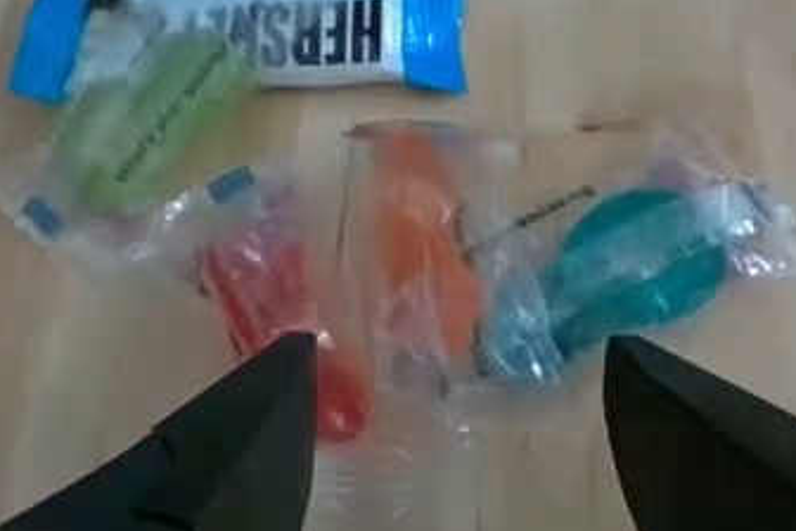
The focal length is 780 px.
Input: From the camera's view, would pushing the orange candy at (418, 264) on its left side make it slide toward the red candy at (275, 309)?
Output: no
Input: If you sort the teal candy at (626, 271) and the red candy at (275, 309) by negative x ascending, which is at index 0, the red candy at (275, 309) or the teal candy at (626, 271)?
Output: the teal candy
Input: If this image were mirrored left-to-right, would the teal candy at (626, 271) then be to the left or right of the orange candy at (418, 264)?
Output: left
